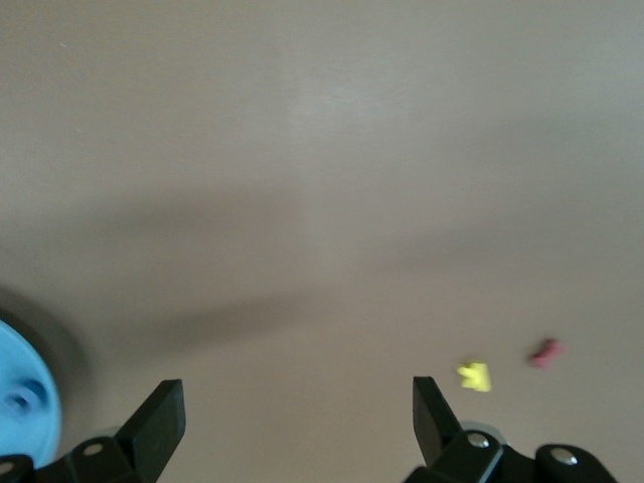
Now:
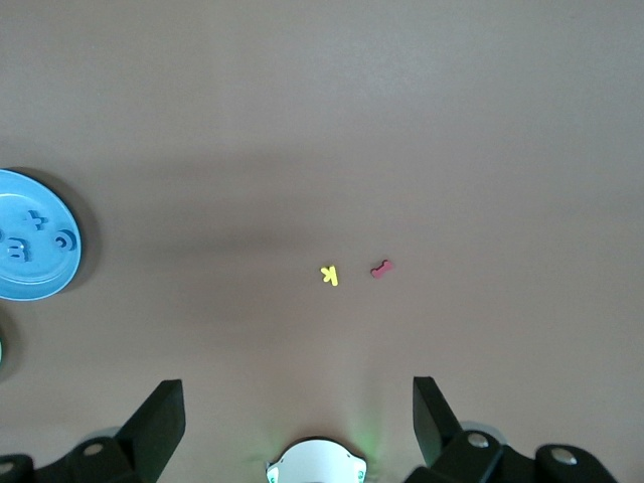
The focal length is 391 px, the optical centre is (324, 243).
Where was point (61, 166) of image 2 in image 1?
[12, 266]
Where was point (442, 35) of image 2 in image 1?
out of view
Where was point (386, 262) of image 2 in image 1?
[552, 342]
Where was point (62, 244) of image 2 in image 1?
[21, 407]
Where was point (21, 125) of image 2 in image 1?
out of view
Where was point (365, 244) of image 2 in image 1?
[521, 320]
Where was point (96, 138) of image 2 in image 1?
[76, 208]
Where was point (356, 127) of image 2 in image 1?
[506, 145]
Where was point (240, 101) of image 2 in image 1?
[329, 120]
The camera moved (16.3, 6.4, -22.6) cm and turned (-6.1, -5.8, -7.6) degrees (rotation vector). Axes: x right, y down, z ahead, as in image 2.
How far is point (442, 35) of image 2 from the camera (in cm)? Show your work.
Match in image 1: out of view, so can't triangulate
Depth ≈ 50.8 cm
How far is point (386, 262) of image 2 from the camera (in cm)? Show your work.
Match in image 1: (552, 342)
Lens distortion: small
Without the rotation = (552, 342) rotated by (6.1, 5.8, 7.6) degrees = (588, 337)
Shift in x = 588 - 386 = 202 px
Pixels from centre = 588 - 324 = 264 px
Depth = (focal length * move right - pixels from centre * move ahead) / shift = (391 * 16.3 - 264 * (-22.6)) / 202 = (6373.3 - (-5966.4)) / 202 = 12339.7 / 202 = 61.1 cm
